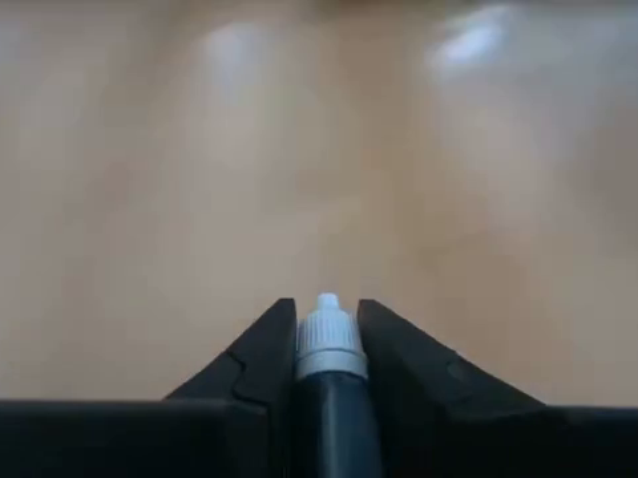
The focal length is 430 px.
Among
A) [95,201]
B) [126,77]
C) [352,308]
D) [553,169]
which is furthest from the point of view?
[126,77]

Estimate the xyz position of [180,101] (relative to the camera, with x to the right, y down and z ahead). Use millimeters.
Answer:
(-65, -65, 199)

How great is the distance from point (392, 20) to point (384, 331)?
249mm

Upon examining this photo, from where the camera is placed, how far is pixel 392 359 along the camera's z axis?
7.7cm

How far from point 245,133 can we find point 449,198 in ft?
0.289

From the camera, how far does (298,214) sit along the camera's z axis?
0.499 feet

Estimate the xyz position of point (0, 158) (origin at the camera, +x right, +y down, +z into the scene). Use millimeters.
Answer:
(-127, -32, 164)

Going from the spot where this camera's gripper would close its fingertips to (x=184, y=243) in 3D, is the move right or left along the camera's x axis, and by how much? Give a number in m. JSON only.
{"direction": "left", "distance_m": 0.048}

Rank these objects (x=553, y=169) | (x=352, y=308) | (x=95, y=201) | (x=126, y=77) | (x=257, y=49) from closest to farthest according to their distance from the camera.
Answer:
(x=352, y=308) → (x=95, y=201) → (x=553, y=169) → (x=126, y=77) → (x=257, y=49)

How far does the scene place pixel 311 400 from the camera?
78 millimetres

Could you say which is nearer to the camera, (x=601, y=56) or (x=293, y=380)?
(x=293, y=380)

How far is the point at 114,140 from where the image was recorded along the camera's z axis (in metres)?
0.176

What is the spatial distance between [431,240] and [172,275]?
0.085 m

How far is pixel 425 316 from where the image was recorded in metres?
0.127

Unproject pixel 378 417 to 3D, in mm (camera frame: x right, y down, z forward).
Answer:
(11, 35, 84)

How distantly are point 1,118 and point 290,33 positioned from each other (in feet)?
0.524

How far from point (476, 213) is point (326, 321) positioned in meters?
0.090

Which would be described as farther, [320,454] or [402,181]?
[402,181]

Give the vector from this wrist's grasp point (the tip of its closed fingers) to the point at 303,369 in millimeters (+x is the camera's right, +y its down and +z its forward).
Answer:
(-7, 6, -27)

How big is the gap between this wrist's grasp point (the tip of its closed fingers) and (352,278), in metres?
0.027

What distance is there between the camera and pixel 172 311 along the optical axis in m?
0.122

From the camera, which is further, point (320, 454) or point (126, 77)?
point (126, 77)

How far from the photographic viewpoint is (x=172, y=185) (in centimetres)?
15.9

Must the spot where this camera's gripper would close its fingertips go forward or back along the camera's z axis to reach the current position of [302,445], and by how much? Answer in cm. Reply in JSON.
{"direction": "back", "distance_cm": 3.6}

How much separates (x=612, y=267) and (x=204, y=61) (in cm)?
20.5

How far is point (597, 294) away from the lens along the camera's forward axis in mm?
137

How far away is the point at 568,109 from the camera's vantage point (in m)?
0.212
